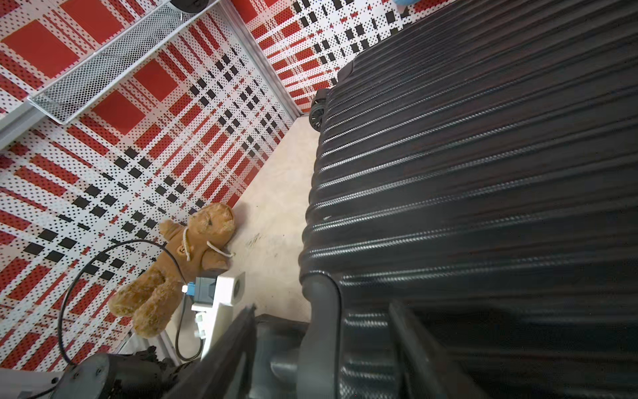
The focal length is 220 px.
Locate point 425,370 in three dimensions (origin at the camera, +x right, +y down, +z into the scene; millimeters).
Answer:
(32, 49, 67)

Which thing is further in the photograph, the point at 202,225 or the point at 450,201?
the point at 202,225

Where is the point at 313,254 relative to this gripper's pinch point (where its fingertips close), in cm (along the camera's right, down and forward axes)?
(-0.3, -1.2, 6.8)

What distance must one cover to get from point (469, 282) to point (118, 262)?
75.3 cm

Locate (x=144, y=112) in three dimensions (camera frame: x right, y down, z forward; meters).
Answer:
(-0.443, -0.203, 0.569)

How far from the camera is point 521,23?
19.7 centimetres

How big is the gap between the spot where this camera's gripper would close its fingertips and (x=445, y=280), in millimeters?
71

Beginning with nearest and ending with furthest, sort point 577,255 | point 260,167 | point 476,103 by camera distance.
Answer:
point 577,255
point 476,103
point 260,167

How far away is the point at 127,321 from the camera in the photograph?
1.959 ft

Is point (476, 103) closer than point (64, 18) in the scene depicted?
Yes

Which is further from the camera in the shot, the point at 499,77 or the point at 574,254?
the point at 499,77

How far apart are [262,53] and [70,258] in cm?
71.1

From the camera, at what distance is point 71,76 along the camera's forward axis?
18.16 inches

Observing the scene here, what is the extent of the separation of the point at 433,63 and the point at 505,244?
191mm

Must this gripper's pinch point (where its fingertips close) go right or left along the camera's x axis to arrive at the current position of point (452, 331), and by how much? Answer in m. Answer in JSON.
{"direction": "right", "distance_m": 0.063}

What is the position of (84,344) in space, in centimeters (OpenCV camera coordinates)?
(-56.8, 33.4, 54.4)

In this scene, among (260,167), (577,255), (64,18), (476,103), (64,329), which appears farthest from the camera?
(260,167)

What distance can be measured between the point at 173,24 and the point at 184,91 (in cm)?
14.8

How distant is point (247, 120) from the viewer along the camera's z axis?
774 millimetres

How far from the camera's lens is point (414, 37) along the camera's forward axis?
287mm

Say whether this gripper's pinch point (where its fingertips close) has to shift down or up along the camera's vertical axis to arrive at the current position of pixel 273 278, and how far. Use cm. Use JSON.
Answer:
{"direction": "down", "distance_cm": 10.3}

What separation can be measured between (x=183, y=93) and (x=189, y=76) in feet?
0.16

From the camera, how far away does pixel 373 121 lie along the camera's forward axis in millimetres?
221

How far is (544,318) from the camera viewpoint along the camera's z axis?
93 mm

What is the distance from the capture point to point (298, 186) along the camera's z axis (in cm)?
60.2

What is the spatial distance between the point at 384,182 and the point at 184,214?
0.67 m

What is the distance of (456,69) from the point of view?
0.20m
